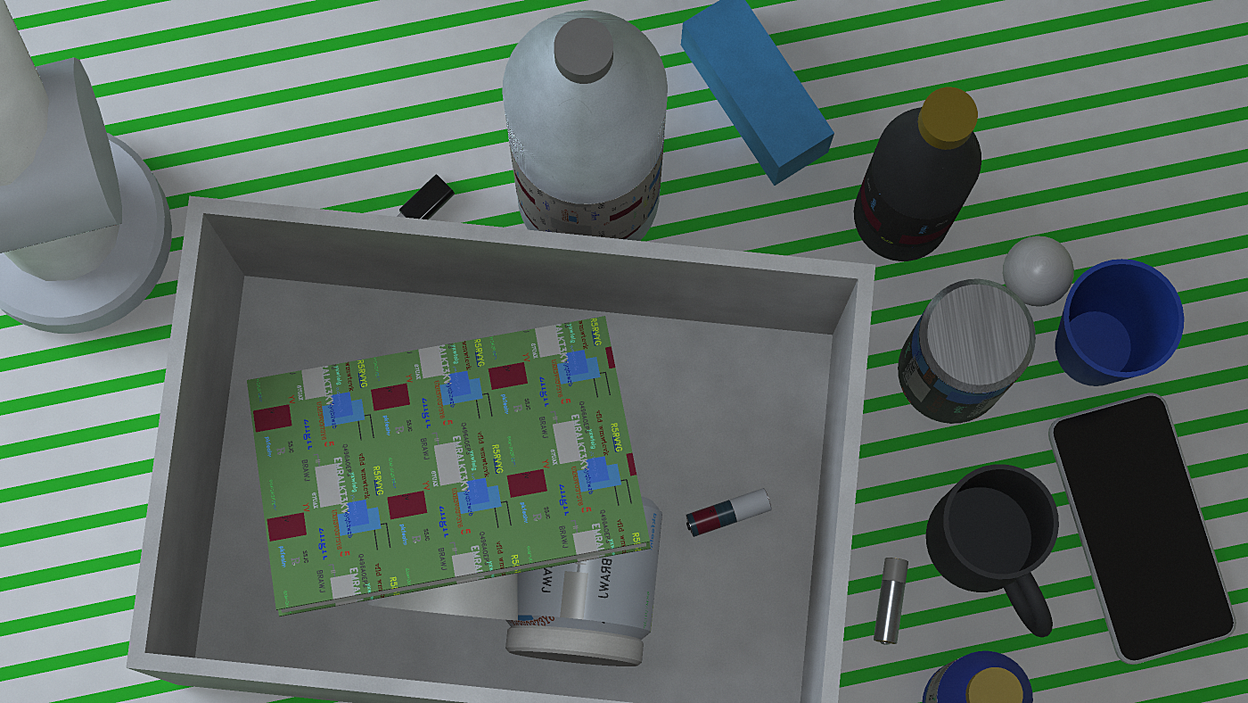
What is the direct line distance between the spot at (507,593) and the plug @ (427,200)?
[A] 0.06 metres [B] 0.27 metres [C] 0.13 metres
[B]
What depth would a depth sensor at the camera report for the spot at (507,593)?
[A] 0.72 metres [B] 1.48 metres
[B]
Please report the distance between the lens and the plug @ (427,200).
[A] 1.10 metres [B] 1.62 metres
[B]
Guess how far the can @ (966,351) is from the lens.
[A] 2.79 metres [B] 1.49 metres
[B]
